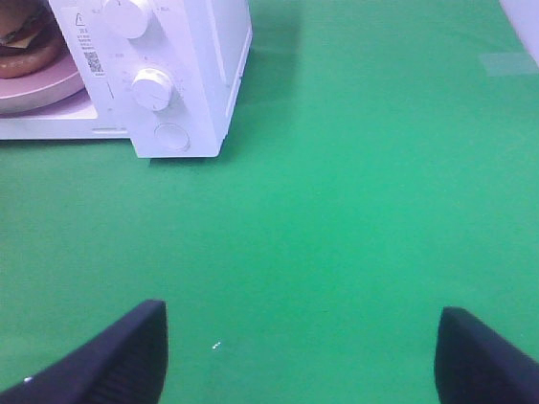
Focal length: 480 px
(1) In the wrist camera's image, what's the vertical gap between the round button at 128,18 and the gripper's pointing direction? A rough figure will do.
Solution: Up: 3 inches
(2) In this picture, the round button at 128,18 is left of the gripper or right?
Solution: Left
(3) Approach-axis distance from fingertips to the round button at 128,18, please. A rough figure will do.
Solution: 13 inches
